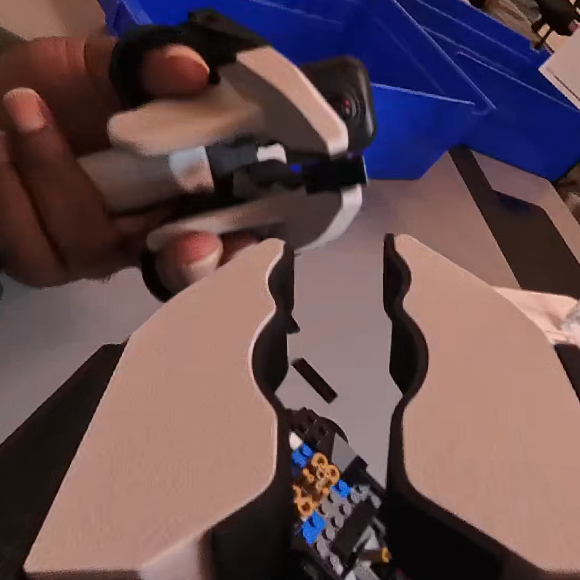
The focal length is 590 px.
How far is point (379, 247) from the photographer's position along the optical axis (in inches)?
18.82

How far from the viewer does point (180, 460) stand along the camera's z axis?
77 mm

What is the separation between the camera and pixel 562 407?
8.0cm

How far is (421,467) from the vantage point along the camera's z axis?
0.073 meters
